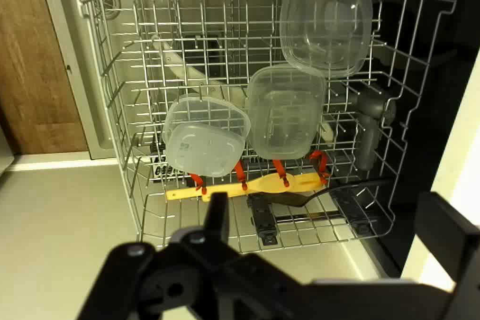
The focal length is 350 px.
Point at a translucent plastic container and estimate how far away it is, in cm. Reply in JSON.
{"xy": [324, 25], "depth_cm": 59.8}
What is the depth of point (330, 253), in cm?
87.6
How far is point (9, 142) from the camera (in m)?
1.190
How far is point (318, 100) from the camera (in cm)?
67.0
